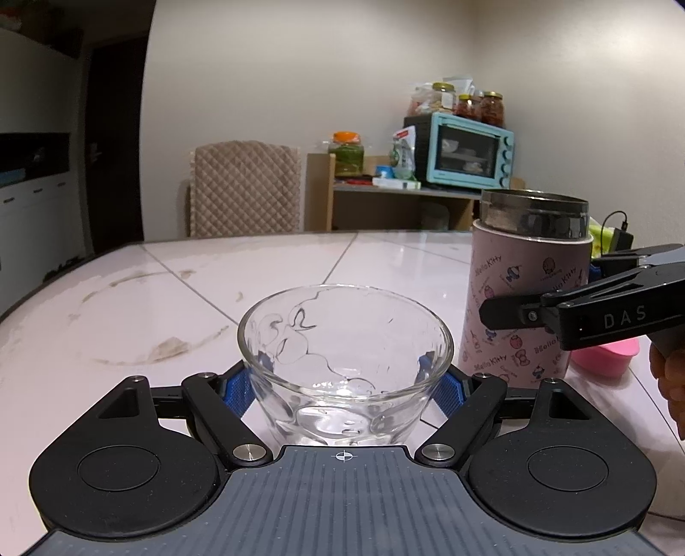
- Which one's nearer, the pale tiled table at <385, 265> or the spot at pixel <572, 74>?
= pale tiled table at <385, 265>
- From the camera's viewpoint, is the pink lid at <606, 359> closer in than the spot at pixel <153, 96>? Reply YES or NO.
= YES
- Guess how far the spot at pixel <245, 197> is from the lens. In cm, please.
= 109.8
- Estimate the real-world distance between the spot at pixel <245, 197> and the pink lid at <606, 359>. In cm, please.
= 113.1
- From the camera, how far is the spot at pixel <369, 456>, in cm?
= 6.2
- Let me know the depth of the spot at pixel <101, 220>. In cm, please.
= 218.5
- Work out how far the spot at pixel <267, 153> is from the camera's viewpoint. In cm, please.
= 108.7
